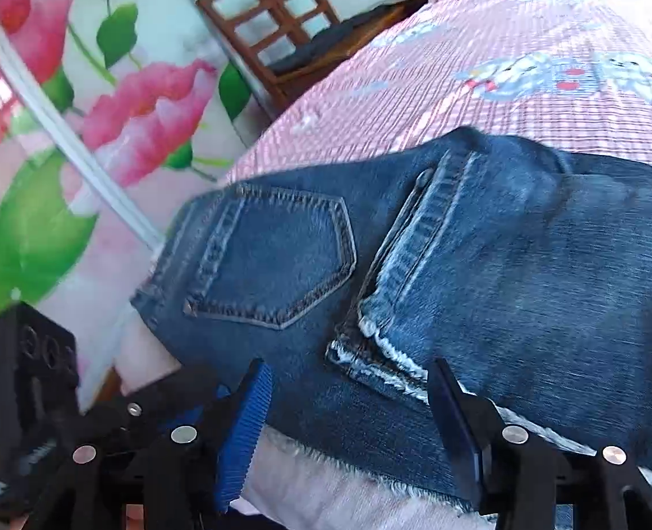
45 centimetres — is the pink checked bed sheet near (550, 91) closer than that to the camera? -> Yes.
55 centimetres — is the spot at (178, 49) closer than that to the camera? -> No.
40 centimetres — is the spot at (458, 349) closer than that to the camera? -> Yes.
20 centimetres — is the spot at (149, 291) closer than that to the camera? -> No.
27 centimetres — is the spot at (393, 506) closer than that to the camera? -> Yes.
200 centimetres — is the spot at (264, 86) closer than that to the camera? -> Yes.
